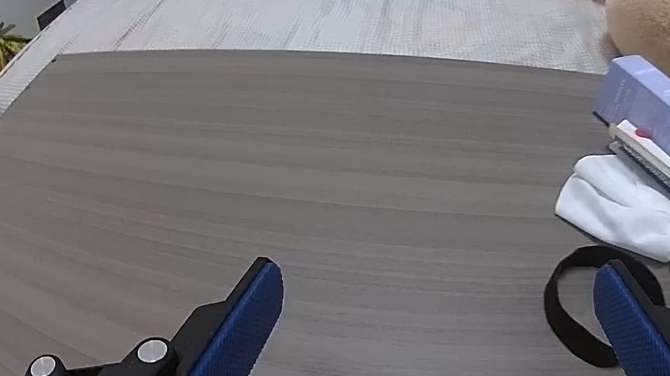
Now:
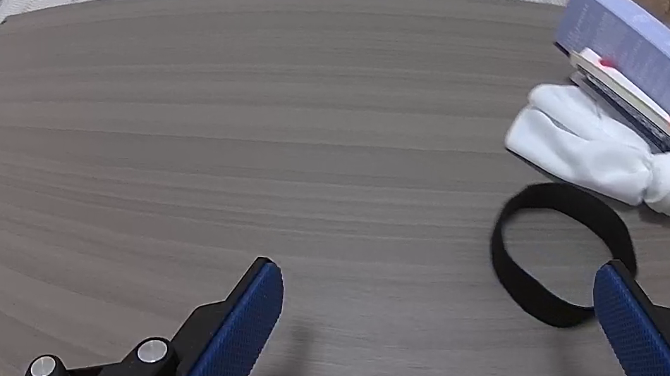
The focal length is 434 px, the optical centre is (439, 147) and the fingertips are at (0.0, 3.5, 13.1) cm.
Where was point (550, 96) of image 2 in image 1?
[592, 166]
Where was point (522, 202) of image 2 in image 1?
[572, 262]
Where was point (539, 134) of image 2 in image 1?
[583, 201]
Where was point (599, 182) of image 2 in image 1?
[635, 243]
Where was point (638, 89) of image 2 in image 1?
[669, 158]
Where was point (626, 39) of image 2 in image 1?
[659, 112]
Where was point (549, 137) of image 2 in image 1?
[592, 204]
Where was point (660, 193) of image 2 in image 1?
out of view
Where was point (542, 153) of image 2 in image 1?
[586, 218]
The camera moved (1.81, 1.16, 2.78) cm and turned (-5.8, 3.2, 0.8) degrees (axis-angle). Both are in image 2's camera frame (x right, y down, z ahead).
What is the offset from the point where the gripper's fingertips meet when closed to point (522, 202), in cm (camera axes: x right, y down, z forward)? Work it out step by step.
In image 1: (572, 262)
Lens distortion: too large to triangulate
Depth by eye ≈ 18.0 cm
Right of the camera = (x − centre x) × depth / focal length = (522 − 439) × 18.0 / 434 = 3.4 cm
Down from the camera = (y − centre y) × depth / focal length = (202 − 147) × 18.0 / 434 = 2.3 cm
Offset = (right, down, depth) − fingertips = (3.4, 2.3, 18.0) − (0.0, 3.5, 13.1) = (3.4, -1.2, 4.9) cm
Between the fingers? no
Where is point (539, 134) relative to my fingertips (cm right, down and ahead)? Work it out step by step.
In image 1: (583, 201)
Lens distortion: too large to triangulate
Depth by eye ≈ 20.5 cm
Right of the camera = (x − centre x) × depth / focal length = (539 − 439) × 20.5 / 434 = 4.7 cm
Down from the camera = (y − centre y) × depth / focal length = (134 − 147) × 20.5 / 434 = -0.6 cm
Offset = (right, down, depth) − fingertips = (4.7, -0.6, 20.5) − (0.0, 3.5, 13.1) = (4.7, -4.1, 7.4) cm
Between the fingers? no
